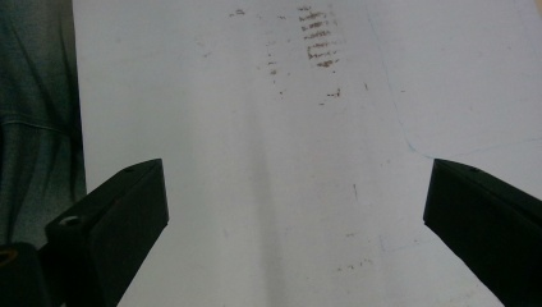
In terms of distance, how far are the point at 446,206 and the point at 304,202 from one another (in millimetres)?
173

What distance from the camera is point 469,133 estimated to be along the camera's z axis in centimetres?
28.4

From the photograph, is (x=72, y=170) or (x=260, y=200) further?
(x=72, y=170)

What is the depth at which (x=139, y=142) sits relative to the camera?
0.254 meters

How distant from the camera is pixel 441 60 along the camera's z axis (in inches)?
11.70

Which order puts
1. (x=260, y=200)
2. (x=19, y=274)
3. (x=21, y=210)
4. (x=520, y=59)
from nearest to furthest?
(x=19, y=274), (x=260, y=200), (x=520, y=59), (x=21, y=210)

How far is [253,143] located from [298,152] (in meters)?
0.043

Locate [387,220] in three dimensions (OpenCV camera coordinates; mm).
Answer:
(110, 63, 259)

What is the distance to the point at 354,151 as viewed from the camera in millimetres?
269

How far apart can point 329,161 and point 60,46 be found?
0.389 metres

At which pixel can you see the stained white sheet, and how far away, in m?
(269, 159), 0.261 m

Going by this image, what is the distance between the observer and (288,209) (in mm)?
254

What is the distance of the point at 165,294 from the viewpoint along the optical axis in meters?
0.231

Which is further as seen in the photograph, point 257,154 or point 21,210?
point 21,210

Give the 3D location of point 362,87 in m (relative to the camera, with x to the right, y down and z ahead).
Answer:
(0.094, -0.067, 0.283)

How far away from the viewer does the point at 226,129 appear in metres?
0.263

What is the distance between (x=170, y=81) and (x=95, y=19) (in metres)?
0.100

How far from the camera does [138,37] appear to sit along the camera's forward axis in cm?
27.3
